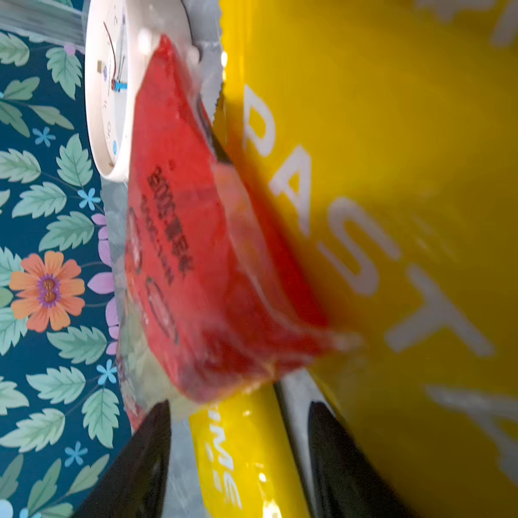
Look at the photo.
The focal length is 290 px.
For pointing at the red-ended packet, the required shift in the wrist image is up.
